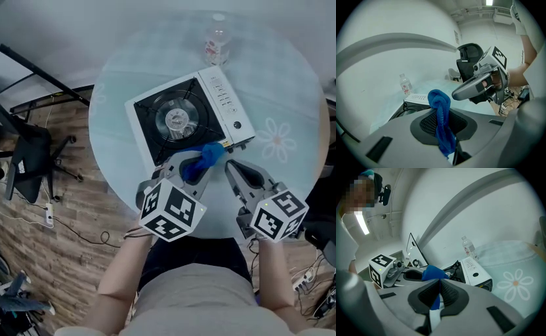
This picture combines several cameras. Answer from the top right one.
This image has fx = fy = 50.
Q1. Which is the closer of the two, the surface at (432, 98) or the surface at (416, 75)?
A1. the surface at (432, 98)

Q2. please estimate depth for the cloth located at (440, 108)
In millimeters, please.
A2. approx. 91 mm

Q3. Quick one: depth of the surface at (398, 110)? In millimeters, please.
A3. approx. 191 mm

